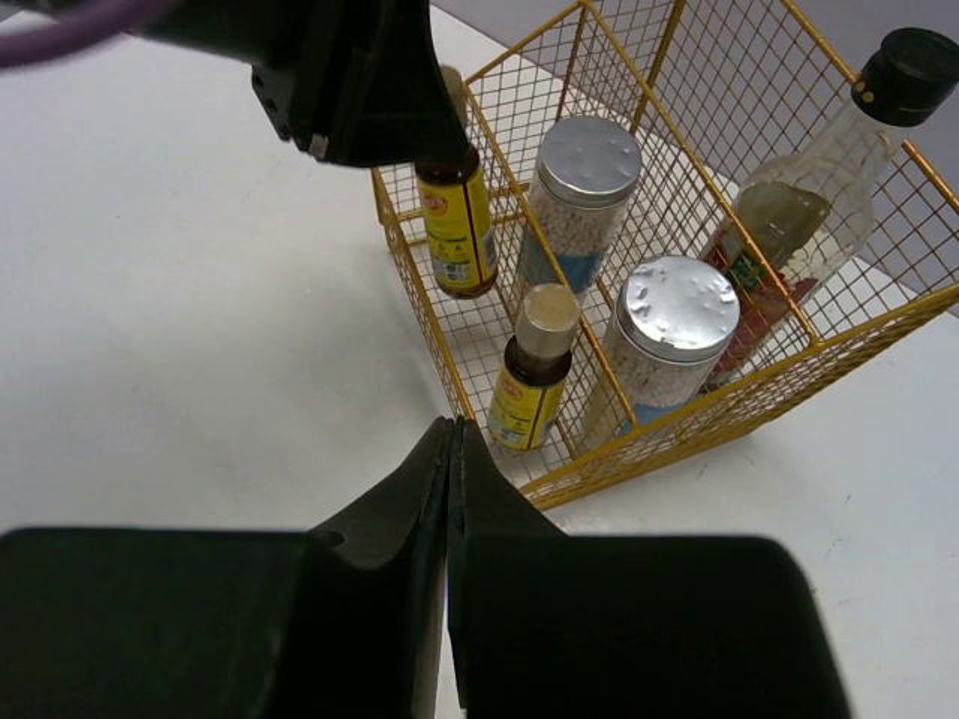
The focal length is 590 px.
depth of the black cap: 212 mm
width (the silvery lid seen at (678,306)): 55 mm
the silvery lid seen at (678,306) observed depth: 280 mm
